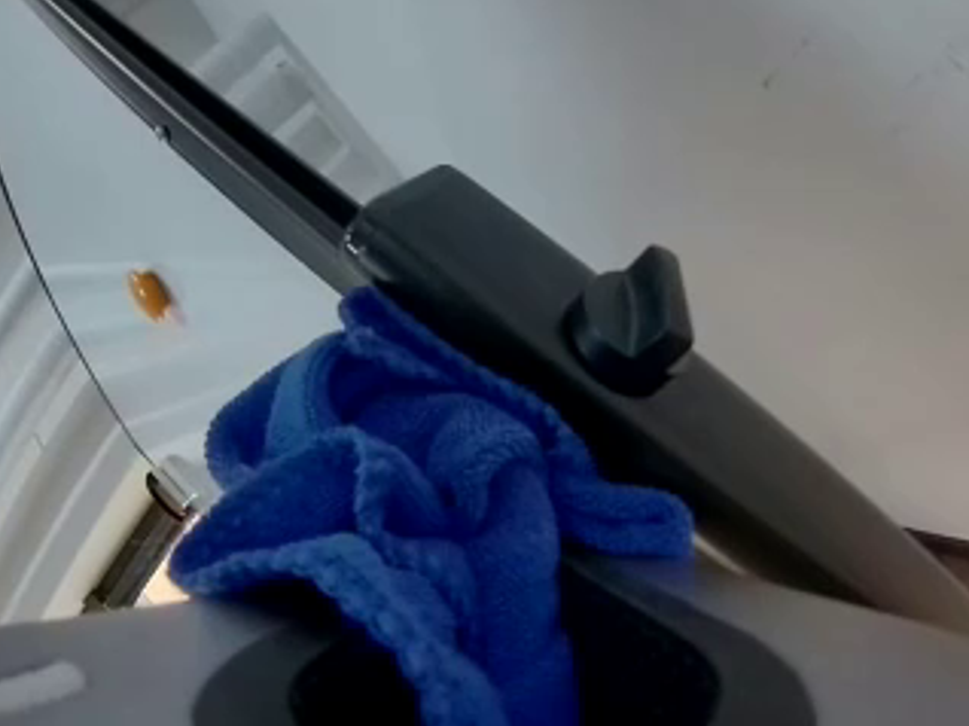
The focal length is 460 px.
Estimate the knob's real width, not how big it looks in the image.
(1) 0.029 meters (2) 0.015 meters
1
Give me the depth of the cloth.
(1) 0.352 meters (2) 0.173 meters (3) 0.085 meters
3
